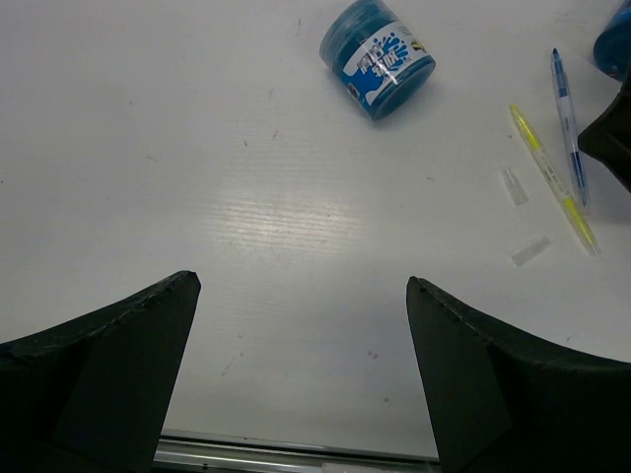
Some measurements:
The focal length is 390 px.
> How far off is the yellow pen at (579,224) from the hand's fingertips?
Approximately 29 cm.
